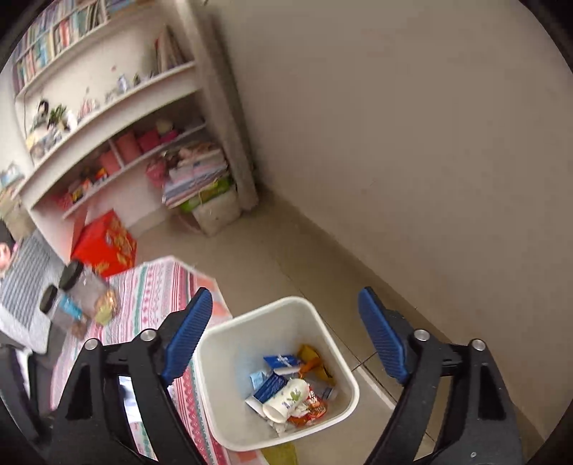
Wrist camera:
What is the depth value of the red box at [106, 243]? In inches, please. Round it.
It's roughly 31 inches from the lens.

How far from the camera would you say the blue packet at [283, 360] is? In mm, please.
It's 454 millimeters away.

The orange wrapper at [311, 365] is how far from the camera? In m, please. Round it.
It's roughly 0.43 meters from the lens.

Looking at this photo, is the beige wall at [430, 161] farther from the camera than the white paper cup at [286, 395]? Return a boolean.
false

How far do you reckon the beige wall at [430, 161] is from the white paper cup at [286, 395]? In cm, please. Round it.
The distance is about 48 centimeters.

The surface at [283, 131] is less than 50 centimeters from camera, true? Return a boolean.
false

